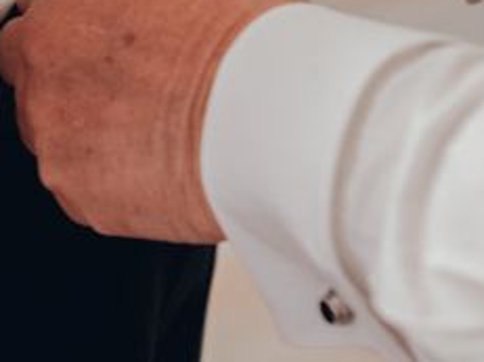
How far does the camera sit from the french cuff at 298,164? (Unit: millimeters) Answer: The range from the camera to the french cuff at 298,164 is 703 millimeters.
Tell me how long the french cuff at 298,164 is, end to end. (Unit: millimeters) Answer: At its longest, the french cuff at 298,164 measures roughly 112 millimeters.
